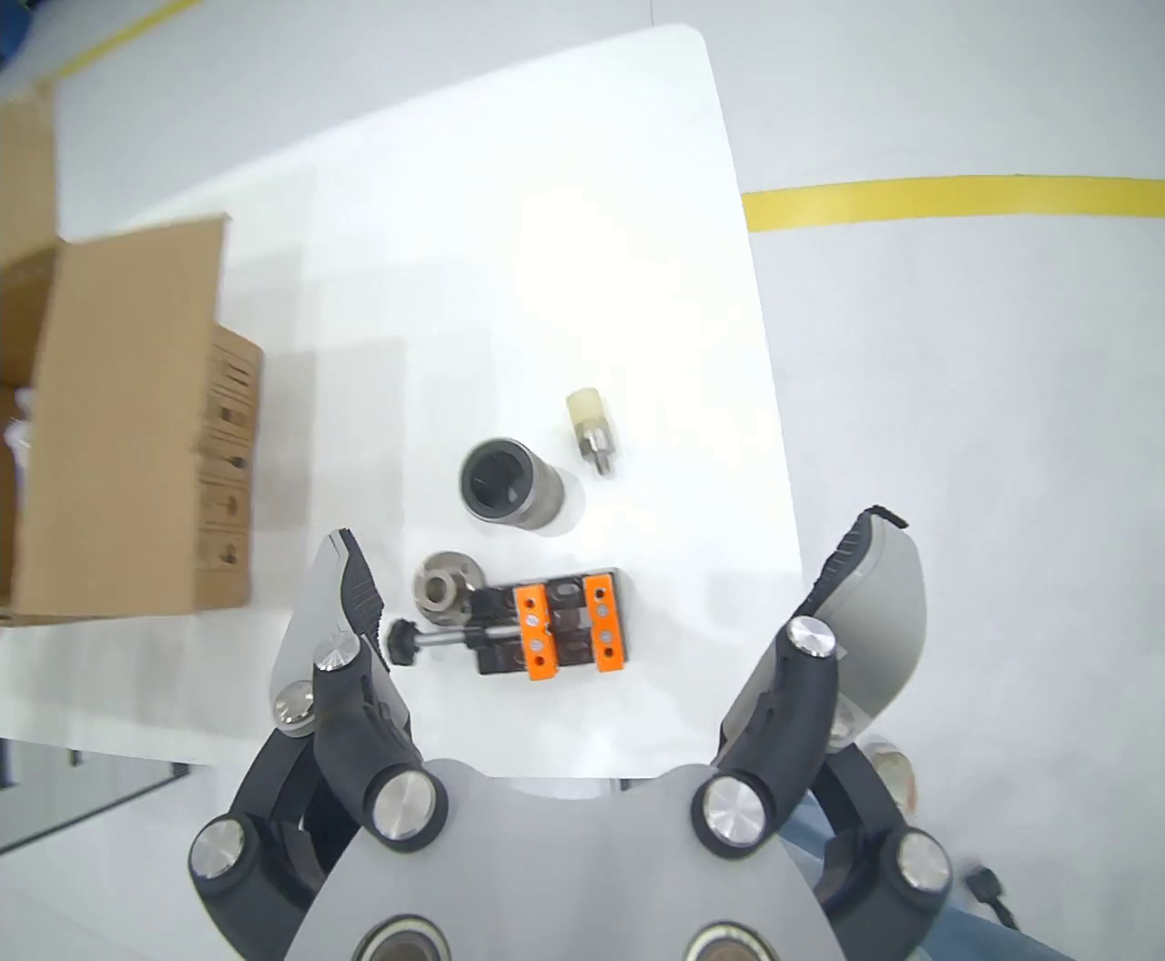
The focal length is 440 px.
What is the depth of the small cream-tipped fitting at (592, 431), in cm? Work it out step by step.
Actual span ≈ 6.4 cm
Edge pixels: (580, 390), (606, 475)
Span in pixels = sqrt((606 - 580)^2 + (475 - 390)^2) = 89 px
Depth = focal length * actual span / span in pixels = 440 * 6.4 / 89 = 31.6 cm
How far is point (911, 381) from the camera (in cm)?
85.3
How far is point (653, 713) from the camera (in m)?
0.292
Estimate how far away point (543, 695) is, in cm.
31.0
